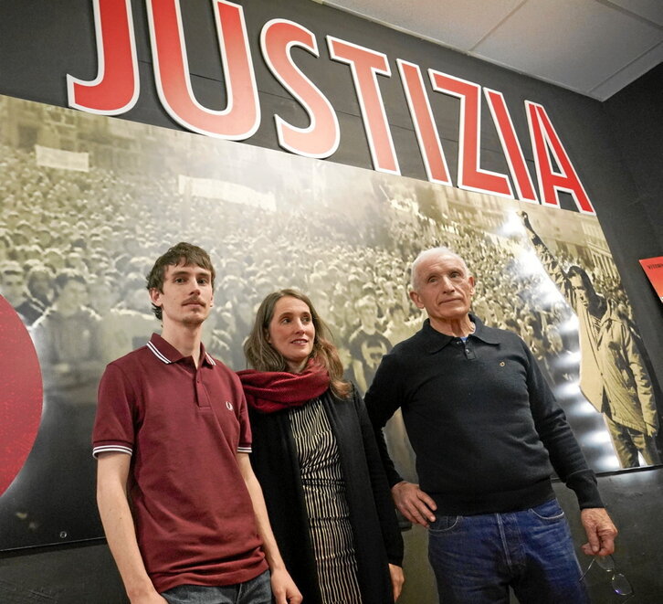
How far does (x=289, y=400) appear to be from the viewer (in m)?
1.51

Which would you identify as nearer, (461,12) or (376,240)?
(376,240)

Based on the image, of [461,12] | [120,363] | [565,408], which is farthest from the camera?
[461,12]

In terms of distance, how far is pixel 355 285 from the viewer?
2.23 metres

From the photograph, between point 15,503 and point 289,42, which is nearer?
point 15,503

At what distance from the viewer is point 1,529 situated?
1413 mm

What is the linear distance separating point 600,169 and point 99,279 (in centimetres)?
315

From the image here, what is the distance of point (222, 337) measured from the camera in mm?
1886

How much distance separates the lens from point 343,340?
83.4 inches

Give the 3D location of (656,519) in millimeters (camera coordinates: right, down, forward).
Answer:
(1535, 1027, 2592)

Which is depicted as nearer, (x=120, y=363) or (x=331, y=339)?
(x=120, y=363)

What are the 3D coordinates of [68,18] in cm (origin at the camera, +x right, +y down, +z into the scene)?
(-100, -108, 209)

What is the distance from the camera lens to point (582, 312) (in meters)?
2.84

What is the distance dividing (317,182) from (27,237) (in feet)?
3.70

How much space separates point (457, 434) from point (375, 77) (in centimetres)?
202

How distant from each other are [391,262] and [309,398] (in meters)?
0.99

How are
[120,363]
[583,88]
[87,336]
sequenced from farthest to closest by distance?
[583,88] > [87,336] > [120,363]

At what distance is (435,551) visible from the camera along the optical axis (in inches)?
60.1

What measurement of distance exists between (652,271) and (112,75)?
3068 mm

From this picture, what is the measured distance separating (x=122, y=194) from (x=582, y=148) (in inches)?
115

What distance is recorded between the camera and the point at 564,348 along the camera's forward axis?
2.68m

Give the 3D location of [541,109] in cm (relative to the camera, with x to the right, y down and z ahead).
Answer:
(134, -123, 349)

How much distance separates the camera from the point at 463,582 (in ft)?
4.67
